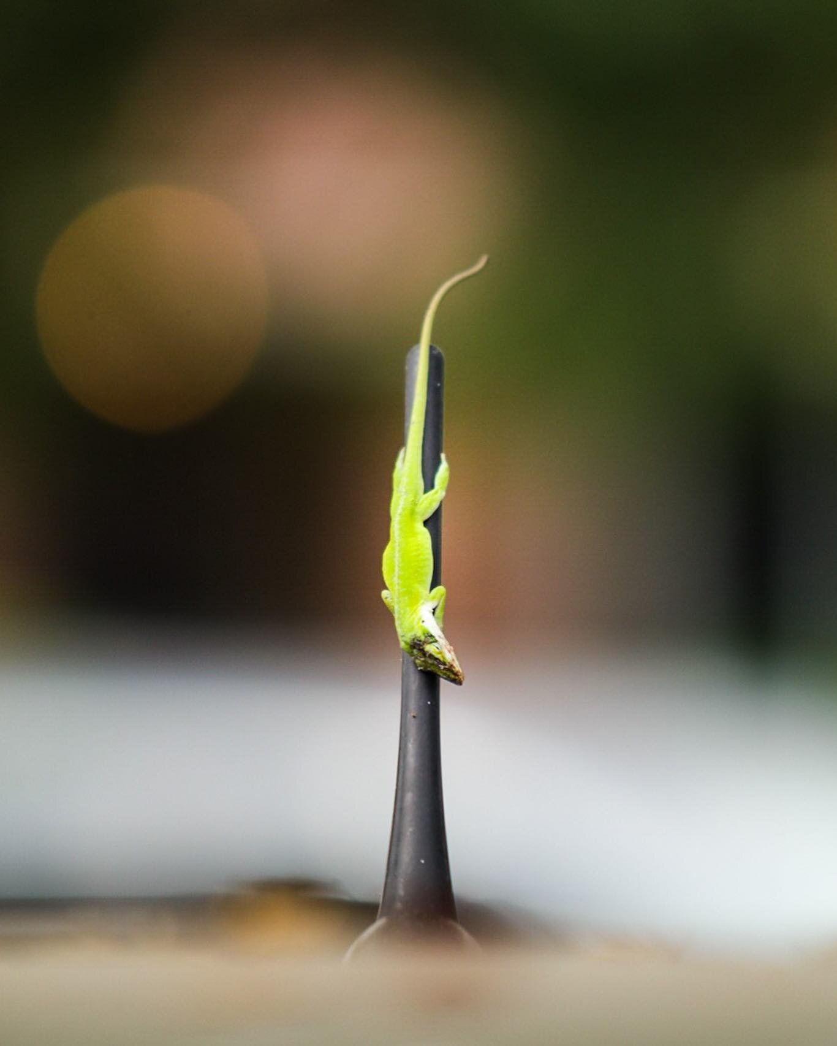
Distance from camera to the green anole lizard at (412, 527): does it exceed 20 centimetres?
Yes.
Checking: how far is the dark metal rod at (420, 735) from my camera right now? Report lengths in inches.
14.6 inches.
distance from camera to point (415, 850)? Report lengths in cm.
36.9 centimetres.
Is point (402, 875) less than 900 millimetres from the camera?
Yes.
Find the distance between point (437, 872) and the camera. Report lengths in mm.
370 millimetres.
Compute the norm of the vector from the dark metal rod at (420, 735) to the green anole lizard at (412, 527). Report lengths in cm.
5.8 centimetres.
